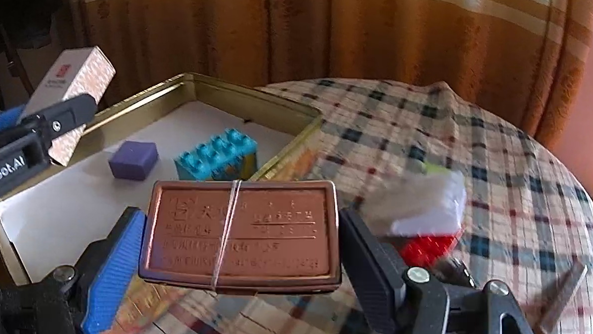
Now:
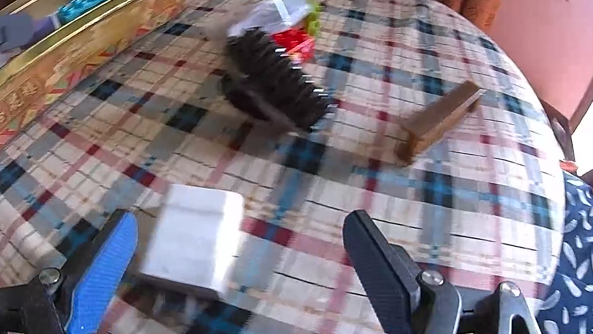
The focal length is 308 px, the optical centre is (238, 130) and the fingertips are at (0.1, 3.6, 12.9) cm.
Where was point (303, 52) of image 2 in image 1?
[453, 241]
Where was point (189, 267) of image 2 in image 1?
out of view
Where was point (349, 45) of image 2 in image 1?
[482, 220]
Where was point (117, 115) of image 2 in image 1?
[278, 319]
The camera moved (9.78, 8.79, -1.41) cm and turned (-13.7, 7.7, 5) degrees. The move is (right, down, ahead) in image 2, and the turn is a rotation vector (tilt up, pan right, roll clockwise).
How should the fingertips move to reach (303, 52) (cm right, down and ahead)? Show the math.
Match in image 1: (453, 241)
Lens distortion: too large to triangulate
Depth by eye ≈ 23.8 cm
Right of the camera ≈ 5.2 cm
Down from the camera ≈ -6.2 cm
From the fingertips = (right, down, depth) - fingertips = (5.2, -6.2, 23.8) - (0.1, 3.6, 12.9) = (5.1, -9.8, 10.9) cm
Is that point where the fingertips would close? no
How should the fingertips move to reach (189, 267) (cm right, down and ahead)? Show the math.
Match in image 1: out of view, so can't triangulate
Depth by eye ≈ 11.5 cm
Right of the camera ≈ -2.0 cm
Down from the camera ≈ 5.6 cm
From the fingertips = (right, down, depth) - fingertips = (-2.0, 5.6, 11.5) - (0.1, 3.6, 12.9) = (-2.1, 2.0, -1.4) cm
Is that point where the fingertips would close? maybe
